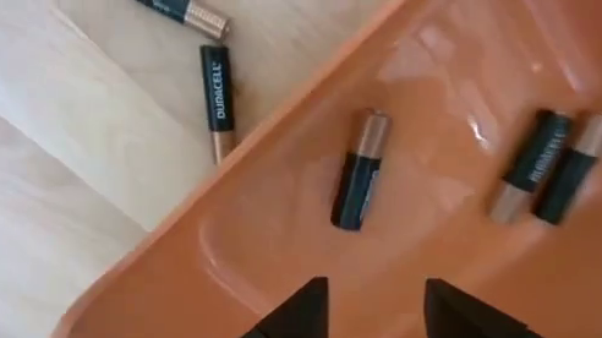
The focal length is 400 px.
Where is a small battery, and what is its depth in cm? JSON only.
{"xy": [362, 157], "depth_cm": 15.2}
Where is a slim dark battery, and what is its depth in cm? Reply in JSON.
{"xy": [215, 65], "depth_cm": 13.9}
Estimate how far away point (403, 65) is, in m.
0.152
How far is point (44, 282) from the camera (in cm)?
18.2
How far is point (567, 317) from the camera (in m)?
0.152
